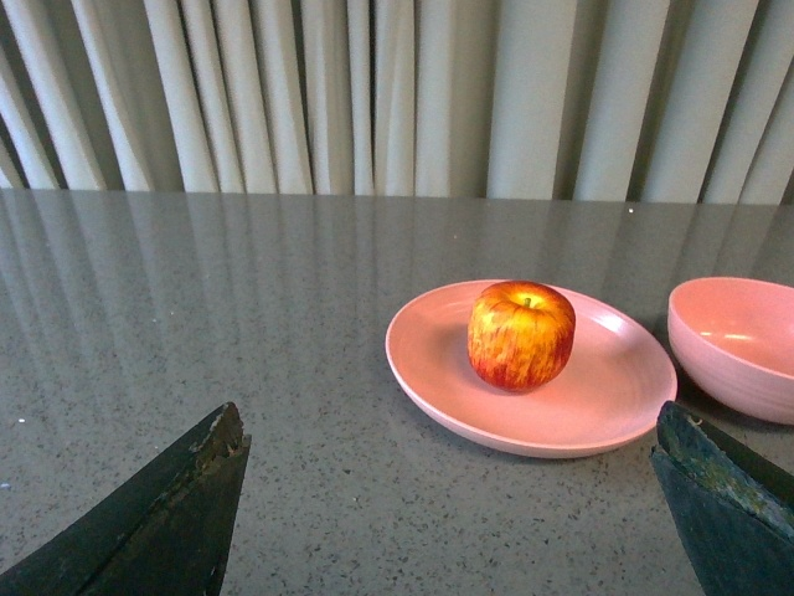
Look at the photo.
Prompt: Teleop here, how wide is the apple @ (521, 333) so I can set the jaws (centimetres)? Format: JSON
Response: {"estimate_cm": 6.5}

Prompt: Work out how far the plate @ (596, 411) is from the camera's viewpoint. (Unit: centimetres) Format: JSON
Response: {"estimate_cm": 32.0}

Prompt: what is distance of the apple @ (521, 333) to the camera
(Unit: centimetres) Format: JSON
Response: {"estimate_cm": 29.9}

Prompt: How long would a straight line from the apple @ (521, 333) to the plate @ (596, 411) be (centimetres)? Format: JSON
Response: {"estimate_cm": 7.7}

